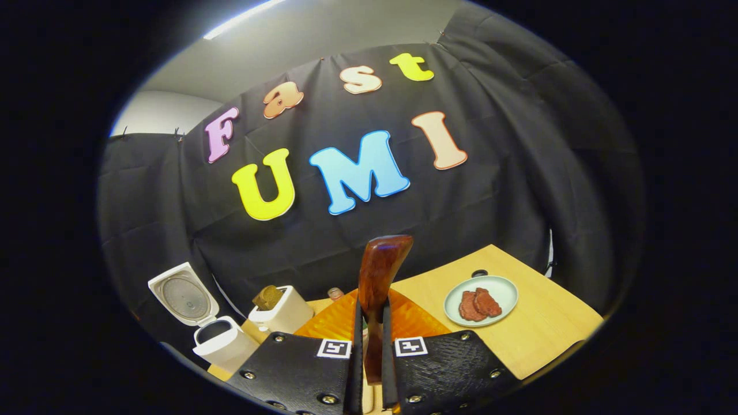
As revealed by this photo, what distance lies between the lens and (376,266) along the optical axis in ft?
0.31

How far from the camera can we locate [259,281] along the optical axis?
79.0 centimetres

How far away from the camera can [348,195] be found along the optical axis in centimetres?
76.1

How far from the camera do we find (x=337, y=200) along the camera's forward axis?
76.4 centimetres

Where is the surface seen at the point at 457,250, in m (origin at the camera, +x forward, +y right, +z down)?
(0.735, 0.385, 0.199)

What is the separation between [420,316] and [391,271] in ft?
0.13

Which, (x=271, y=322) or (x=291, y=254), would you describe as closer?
(x=271, y=322)

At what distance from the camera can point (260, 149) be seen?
731 mm

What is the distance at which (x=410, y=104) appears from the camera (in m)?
0.71

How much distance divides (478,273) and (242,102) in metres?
1.45

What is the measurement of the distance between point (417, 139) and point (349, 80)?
513mm

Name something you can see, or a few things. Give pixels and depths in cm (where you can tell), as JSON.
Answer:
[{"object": "white toaster", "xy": [282, 313], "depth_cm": 42.9}, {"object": "brown wooden spoon", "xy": [378, 287], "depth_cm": 9.9}, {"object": "wooden table", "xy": [548, 322]}, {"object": "cooker", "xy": [221, 345]}]

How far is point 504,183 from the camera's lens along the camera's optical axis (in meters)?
0.65

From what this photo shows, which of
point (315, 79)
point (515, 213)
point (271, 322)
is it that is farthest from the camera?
point (315, 79)

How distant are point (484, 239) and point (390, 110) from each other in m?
0.79

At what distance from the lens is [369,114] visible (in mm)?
727

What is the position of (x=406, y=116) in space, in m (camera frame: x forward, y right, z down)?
(0.714, 0.161, -0.474)
